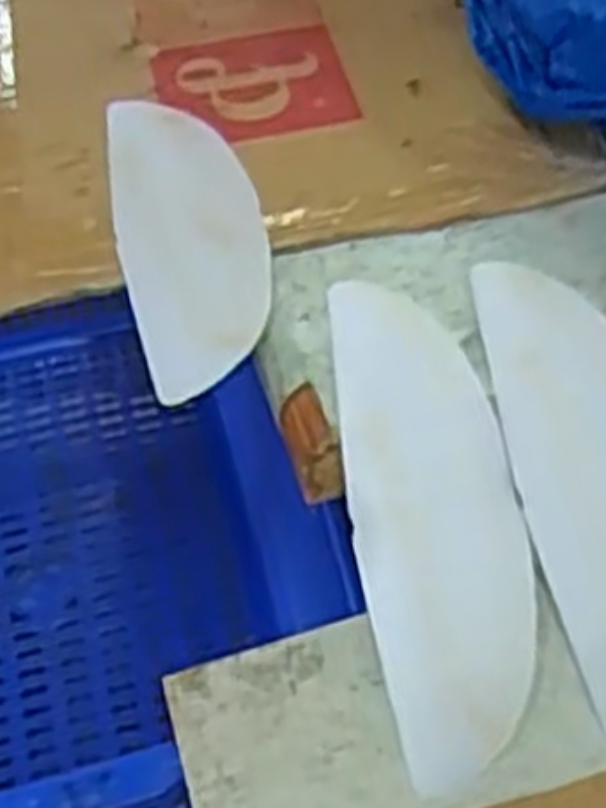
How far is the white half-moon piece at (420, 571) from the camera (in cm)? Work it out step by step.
Edge pixels: (352, 280), (465, 788)
True span ≈ 21.4 cm
Span in the image = √((465 − 352)² + (788 − 280)²) = 520 px
Focal length ≈ 1340 px
Distance = focal length × true span ÷ span in the image = 1340 × 21.4 ÷ 520 = 55.1 cm
